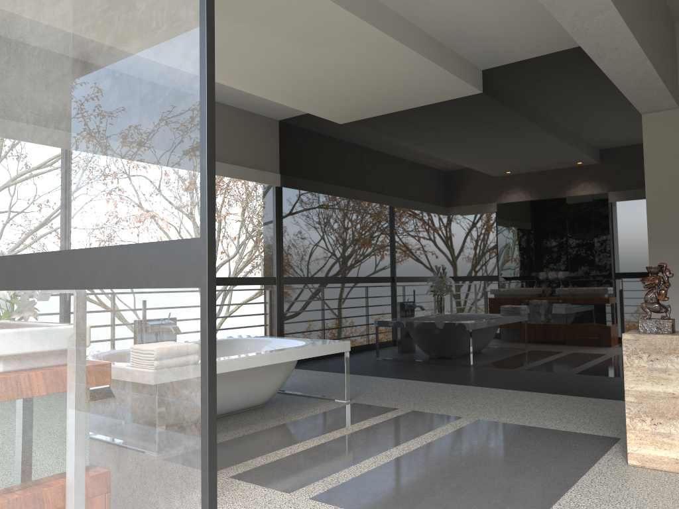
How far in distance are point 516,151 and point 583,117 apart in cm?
63

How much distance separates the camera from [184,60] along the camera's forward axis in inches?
142

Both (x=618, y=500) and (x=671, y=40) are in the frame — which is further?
(x=671, y=40)

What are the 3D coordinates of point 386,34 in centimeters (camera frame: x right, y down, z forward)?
(34, -155, 425)

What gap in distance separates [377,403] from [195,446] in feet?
9.14

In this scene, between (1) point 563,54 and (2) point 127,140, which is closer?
(2) point 127,140

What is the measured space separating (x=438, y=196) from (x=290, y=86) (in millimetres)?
1789

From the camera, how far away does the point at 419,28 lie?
15.3 ft

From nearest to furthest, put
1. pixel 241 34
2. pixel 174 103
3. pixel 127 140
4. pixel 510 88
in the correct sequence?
1. pixel 127 140
2. pixel 174 103
3. pixel 241 34
4. pixel 510 88

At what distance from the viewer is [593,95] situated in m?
4.99

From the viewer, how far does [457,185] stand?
18.8 feet

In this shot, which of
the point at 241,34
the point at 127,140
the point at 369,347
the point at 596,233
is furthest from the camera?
the point at 369,347

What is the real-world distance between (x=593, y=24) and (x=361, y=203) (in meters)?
3.59

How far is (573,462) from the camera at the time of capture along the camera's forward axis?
3.19 m

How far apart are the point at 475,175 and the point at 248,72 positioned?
90.8 inches

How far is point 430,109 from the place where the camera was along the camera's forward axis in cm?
594

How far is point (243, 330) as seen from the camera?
843 centimetres

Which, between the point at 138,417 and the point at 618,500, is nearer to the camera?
the point at 138,417

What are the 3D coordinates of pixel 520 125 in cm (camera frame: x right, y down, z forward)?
(165, -112, 536)

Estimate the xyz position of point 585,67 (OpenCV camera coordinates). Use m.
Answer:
(2.11, -1.55, 5.04)

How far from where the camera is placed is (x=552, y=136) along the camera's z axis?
519 cm

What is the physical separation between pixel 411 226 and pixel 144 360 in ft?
13.0

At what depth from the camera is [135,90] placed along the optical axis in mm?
3670
